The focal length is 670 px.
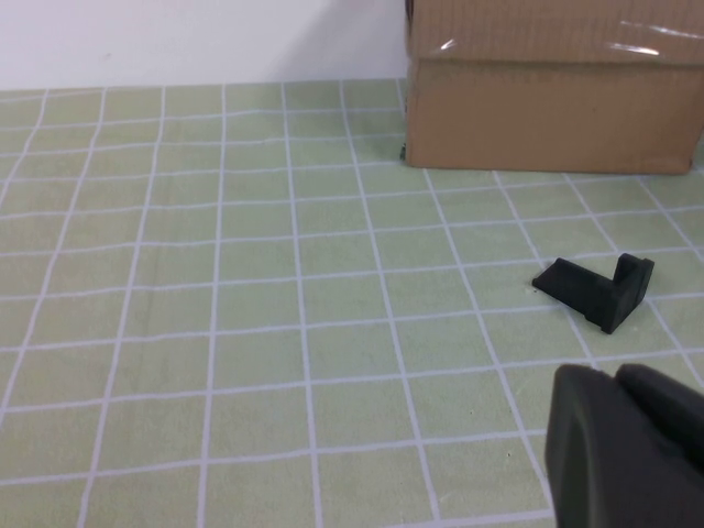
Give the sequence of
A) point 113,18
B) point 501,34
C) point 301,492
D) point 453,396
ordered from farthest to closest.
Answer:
point 113,18
point 501,34
point 453,396
point 301,492

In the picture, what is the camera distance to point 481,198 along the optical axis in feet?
1.496

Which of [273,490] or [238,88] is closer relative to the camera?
[273,490]

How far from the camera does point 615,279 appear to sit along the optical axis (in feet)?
1.178

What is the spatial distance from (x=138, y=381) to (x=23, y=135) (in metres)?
0.283

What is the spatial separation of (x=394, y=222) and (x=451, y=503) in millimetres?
200

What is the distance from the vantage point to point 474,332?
1.184 feet

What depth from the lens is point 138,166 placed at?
0.487m

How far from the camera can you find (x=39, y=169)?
483 mm

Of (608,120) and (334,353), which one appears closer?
(334,353)

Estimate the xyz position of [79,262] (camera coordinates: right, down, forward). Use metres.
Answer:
(-0.162, -0.010, 0.406)

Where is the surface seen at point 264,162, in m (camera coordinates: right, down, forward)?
(-0.062, -0.086, 0.493)

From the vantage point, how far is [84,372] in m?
0.341

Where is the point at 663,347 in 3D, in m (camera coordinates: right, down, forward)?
(0.165, 0.036, 0.352)

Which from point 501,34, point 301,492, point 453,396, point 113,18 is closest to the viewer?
point 301,492

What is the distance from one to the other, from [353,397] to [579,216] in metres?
0.210

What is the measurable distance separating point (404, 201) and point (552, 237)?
9.9cm

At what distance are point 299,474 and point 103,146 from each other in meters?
0.325

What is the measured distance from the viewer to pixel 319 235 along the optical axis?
1.397ft

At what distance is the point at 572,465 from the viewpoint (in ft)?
0.325

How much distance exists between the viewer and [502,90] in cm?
43.6

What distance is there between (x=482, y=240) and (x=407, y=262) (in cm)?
5.3

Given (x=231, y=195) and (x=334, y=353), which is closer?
(x=334, y=353)
